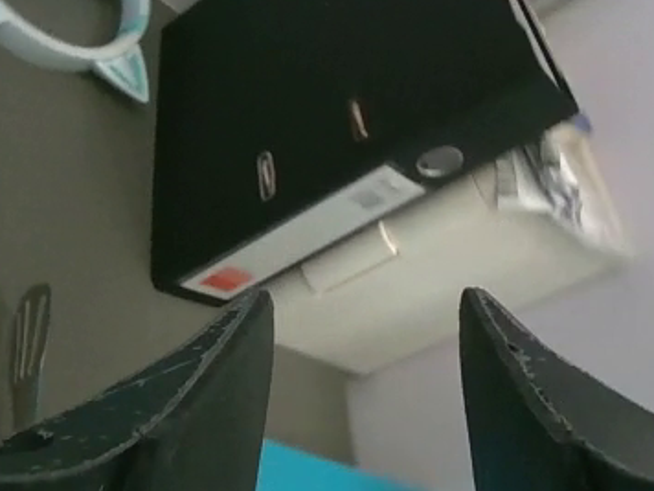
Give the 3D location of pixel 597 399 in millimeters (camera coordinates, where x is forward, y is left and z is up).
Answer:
(88, -34, -19)

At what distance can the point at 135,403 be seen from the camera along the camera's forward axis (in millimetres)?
89

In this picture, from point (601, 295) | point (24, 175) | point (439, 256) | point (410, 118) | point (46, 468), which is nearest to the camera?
point (46, 468)

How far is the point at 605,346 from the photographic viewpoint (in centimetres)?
59.0

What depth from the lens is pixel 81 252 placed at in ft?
1.646

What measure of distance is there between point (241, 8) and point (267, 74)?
98 mm

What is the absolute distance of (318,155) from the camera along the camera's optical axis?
0.476 metres

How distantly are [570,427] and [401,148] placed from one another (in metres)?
0.371

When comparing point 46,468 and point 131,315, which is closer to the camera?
point 46,468

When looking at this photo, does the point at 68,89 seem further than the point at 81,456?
Yes

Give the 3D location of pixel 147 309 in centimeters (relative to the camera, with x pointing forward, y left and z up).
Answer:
(52.8, 12.7, -4.5)

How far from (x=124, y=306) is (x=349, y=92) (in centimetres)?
21.4

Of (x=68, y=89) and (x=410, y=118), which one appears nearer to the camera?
(x=410, y=118)

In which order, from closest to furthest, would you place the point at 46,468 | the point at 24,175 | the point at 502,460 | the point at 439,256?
the point at 46,468
the point at 502,460
the point at 24,175
the point at 439,256

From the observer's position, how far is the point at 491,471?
0.352 ft

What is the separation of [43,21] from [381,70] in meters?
0.277

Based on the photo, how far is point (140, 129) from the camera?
60.5cm

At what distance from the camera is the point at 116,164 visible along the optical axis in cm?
56.5

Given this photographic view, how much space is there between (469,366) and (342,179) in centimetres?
33.9

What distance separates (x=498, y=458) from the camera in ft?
0.330

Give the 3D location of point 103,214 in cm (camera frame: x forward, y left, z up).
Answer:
(53.2, 16.0, 2.3)

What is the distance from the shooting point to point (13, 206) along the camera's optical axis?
1.549 ft

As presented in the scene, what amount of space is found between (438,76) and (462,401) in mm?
336
